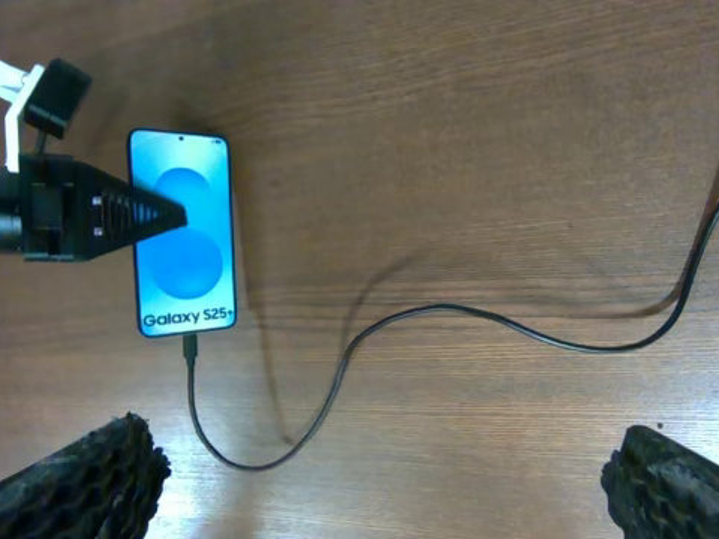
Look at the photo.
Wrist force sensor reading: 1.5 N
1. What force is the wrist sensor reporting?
1.5 N
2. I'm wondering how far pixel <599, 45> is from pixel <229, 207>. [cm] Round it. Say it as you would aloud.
thirty centimetres
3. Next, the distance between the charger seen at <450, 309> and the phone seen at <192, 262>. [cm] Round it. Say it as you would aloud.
twenty-one centimetres
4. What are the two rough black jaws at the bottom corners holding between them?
Nothing
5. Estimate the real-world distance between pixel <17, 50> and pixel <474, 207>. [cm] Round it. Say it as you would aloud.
forty-eight centimetres
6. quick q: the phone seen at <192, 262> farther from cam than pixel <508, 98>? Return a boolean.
true
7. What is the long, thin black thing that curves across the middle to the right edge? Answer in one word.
Cable
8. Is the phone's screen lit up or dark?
Lit up
